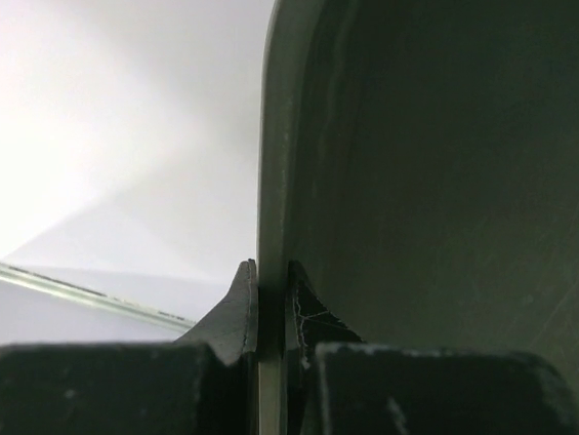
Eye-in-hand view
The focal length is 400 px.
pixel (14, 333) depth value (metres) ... 0.958
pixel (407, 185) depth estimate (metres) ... 0.171
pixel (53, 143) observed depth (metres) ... 0.391
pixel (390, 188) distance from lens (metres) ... 0.170
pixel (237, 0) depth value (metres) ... 0.203
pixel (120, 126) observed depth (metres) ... 0.337
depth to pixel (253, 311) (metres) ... 0.095
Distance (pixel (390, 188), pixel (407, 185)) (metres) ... 0.007
